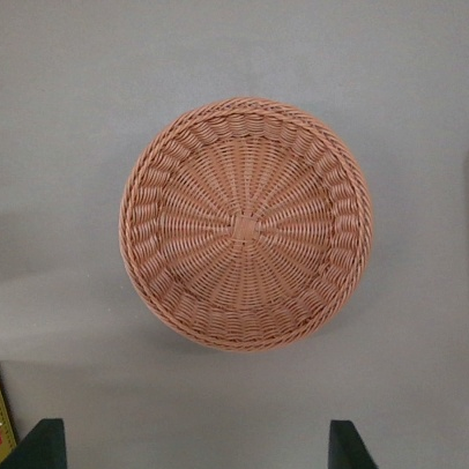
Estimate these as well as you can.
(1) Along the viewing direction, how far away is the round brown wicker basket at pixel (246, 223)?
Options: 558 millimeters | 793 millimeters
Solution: 558 millimeters
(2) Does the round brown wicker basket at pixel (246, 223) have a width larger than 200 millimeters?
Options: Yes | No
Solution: Yes
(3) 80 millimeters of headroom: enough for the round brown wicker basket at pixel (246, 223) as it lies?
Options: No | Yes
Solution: Yes
